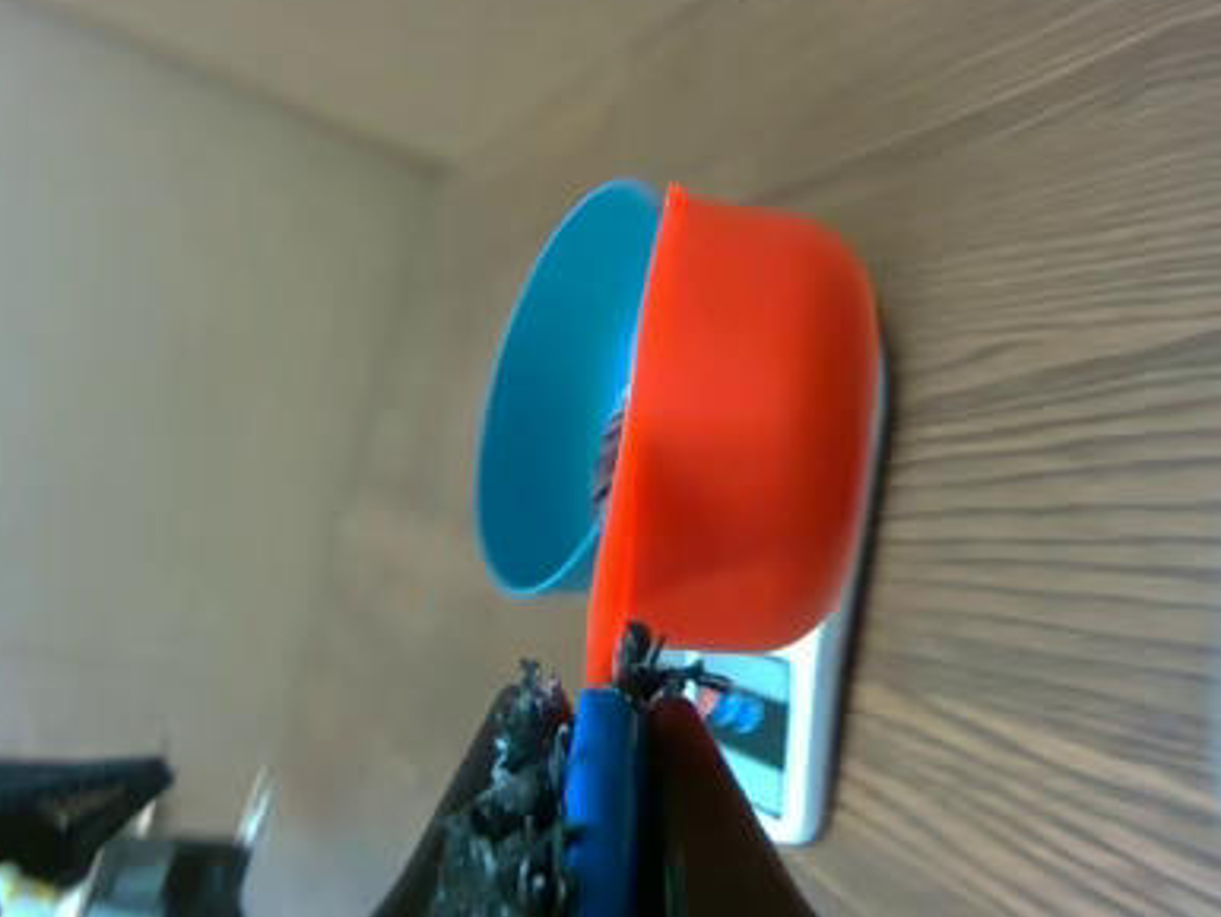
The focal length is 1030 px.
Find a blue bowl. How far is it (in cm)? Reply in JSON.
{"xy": [562, 356], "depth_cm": 48.6}
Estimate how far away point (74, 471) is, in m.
1.037
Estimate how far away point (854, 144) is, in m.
0.463
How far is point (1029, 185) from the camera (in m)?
0.361
